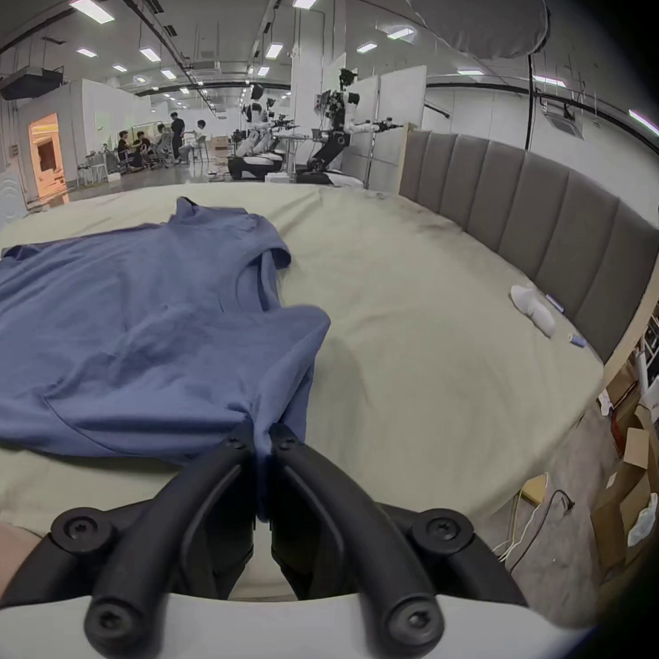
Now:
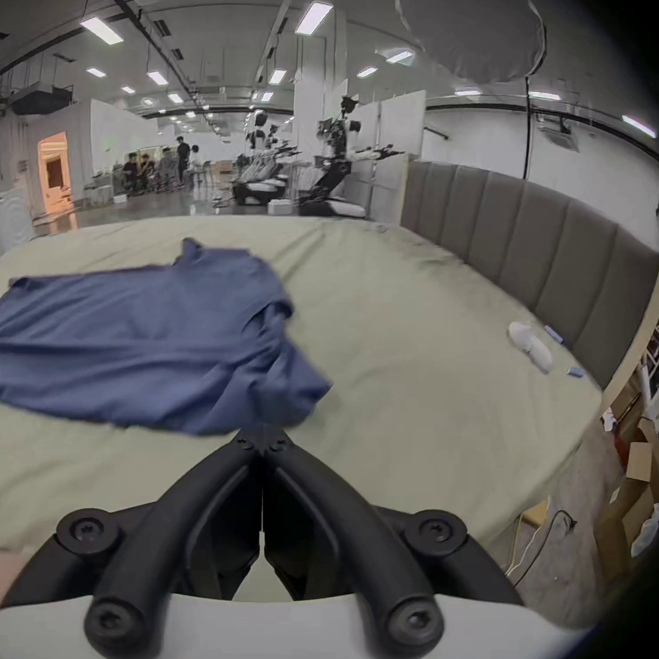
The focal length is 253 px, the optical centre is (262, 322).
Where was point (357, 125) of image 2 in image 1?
[355, 97]
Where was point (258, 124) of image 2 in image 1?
[254, 97]
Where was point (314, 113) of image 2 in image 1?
[312, 87]
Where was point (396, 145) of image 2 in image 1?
[395, 119]
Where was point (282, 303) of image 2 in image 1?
[280, 249]
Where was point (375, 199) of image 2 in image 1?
[373, 173]
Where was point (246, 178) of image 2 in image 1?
[242, 152]
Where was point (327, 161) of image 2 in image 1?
[325, 134]
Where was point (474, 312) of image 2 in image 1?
[475, 274]
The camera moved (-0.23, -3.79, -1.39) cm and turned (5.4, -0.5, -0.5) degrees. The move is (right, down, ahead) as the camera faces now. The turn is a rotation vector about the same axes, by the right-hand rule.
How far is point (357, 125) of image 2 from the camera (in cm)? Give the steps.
In image 1: (355, 97)
Lens distortion: too large to triangulate
Estimated depth ≈ 180.2 cm
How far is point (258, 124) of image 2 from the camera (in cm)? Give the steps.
In image 1: (254, 97)
Lens distortion: too large to triangulate
Estimated depth ≈ 319.2 cm
